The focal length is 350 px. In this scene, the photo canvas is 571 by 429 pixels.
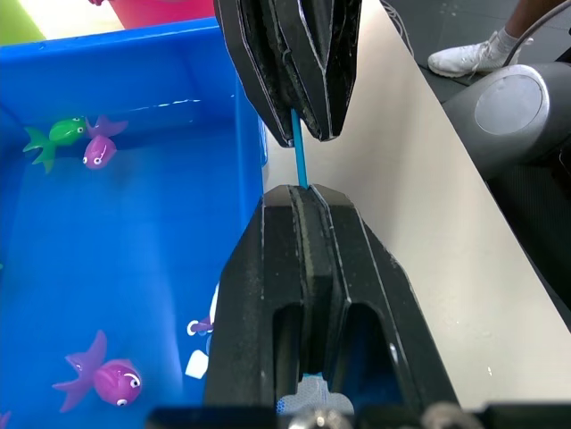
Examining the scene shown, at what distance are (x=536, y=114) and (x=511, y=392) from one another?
0.736 feet

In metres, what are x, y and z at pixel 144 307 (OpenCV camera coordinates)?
(-0.076, 0.053, 0.192)

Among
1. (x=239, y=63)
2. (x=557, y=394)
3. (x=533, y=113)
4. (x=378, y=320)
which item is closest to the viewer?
(x=378, y=320)

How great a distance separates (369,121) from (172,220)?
0.521ft

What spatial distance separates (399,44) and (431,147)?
0.363 feet

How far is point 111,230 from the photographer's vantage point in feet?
0.704

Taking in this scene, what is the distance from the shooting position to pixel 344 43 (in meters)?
0.086

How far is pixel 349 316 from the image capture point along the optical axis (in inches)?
2.28

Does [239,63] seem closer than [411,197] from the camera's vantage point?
Yes

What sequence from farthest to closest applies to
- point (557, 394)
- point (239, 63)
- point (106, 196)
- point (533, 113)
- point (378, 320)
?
point (533, 113)
point (106, 196)
point (557, 394)
point (239, 63)
point (378, 320)

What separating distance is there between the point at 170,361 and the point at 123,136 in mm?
150

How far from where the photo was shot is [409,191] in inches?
9.23

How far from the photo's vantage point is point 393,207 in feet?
0.753

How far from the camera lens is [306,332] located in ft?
0.200

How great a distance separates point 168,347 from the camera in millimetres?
181

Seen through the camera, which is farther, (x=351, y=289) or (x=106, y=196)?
(x=106, y=196)

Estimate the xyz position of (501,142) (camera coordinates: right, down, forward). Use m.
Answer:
(0.196, -0.061, 0.311)

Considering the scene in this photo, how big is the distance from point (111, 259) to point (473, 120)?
1.066 feet

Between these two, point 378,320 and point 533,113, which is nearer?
point 378,320

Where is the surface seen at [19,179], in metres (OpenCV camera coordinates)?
(-0.176, -0.021, 0.234)

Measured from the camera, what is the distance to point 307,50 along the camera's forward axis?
0.087m

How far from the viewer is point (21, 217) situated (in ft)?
0.730

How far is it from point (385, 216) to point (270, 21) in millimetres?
163
